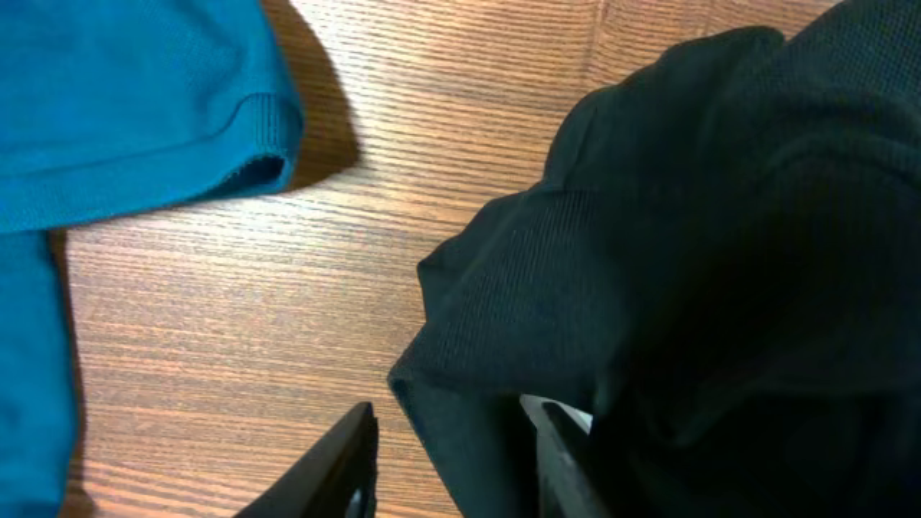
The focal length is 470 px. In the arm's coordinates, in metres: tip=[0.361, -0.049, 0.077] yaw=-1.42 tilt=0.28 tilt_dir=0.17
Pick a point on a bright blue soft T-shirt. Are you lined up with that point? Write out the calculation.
Bright blue soft T-shirt: at (151, 121)
Going straight down, the gripper lands at: (457, 391)
Gap right in the image ≈ -0.104 m
Gap up in the image ≈ 0.068 m
Image right, in the arm's axes = (cos(yaw), sin(yaw)) = (cos(-1.42), sin(-1.42)) = (0.150, -0.989)
Image up, in the arm's axes = (-sin(yaw), cos(yaw)) = (0.989, 0.150)
Move = gap right × image right + gap up × image up = -0.104 × (0.150, -0.989) + 0.068 × (0.989, 0.150) = (0.052, 0.113) m
New position = tip + move = (0.361, -0.049) + (0.052, 0.113) = (0.413, 0.064) m
Distance to move = √(0.052² + 0.113²) = 0.124 m
Lined up (within 0.02 m)? 0.124 ≥ 0.02, so no
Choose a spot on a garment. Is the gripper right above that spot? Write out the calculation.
Garment: at (606, 330)
Going straight down, the gripper lands at: (457, 391)
Gap right in the image ≈ 0.037 m
Gap up in the image ≈ 0.013 m
Image right, in the arm's axes = (cos(yaw), sin(yaw)) = (cos(-1.42), sin(-1.42)) = (0.150, -0.989)
Image up, in the arm's axes = (-sin(yaw), cos(yaw)) = (0.989, 0.150)
Move = gap right × image right + gap up × image up = 0.037 × (0.150, -0.989) + 0.013 × (0.989, 0.150) = (0.018, -0.035) m
New position = tip + move = (0.361, -0.049) + (0.018, -0.035) = (0.379, -0.084) m
Distance to move = √(0.018² + (-0.035)²) = 0.039 m
Lined up (within 0.02 m)? 0.039 ≥ 0.02, so no
